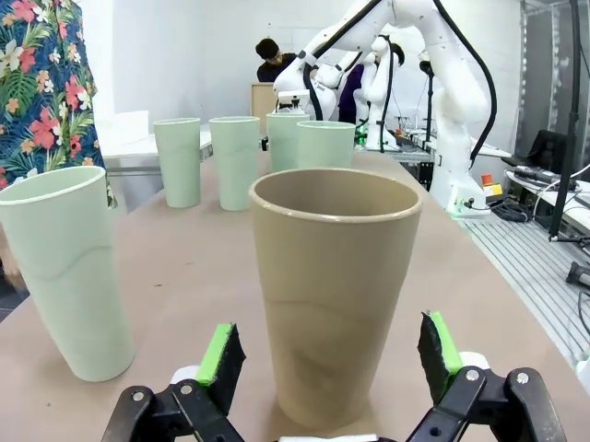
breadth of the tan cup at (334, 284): 7.1 cm.
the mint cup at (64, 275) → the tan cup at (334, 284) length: 16.8 cm.
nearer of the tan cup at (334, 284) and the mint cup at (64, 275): The tan cup.
